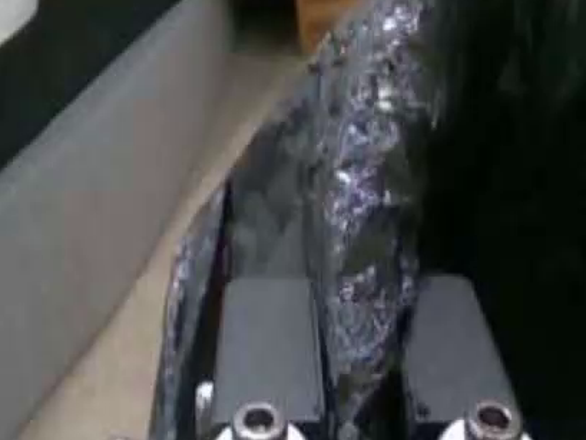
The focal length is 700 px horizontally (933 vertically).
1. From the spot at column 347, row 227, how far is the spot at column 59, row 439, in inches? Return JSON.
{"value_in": 25.4}
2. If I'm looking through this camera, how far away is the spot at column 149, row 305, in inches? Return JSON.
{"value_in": 33.1}
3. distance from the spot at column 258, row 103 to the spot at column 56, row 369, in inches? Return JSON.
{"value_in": 23.8}
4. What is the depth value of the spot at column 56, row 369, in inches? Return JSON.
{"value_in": 29.5}
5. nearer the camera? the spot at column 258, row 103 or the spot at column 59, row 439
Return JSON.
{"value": "spot at column 59, row 439"}
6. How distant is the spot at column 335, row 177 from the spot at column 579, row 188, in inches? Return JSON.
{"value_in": 3.9}
